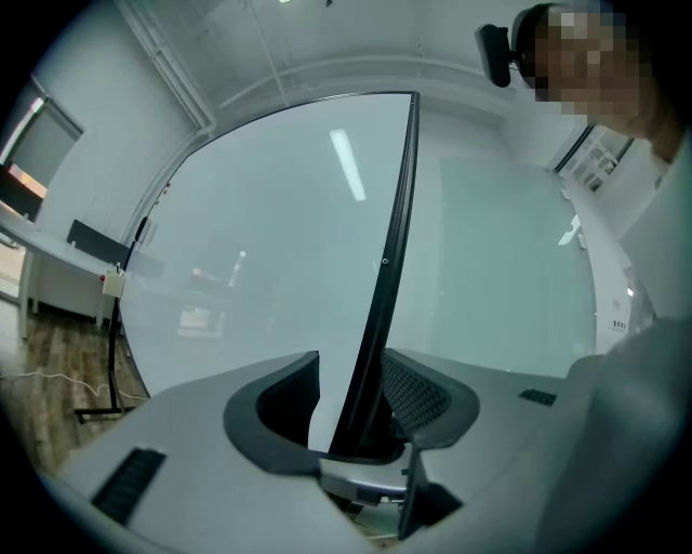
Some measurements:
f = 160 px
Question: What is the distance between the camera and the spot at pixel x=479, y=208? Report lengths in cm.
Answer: 67cm

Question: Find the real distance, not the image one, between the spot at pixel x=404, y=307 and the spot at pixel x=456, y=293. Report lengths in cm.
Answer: 23cm

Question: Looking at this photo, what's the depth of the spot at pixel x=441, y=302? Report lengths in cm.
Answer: 61cm

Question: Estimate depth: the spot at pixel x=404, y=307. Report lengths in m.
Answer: 0.65m

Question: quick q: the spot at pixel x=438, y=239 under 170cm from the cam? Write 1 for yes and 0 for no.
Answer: 1

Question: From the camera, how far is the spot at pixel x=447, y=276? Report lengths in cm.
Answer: 64cm

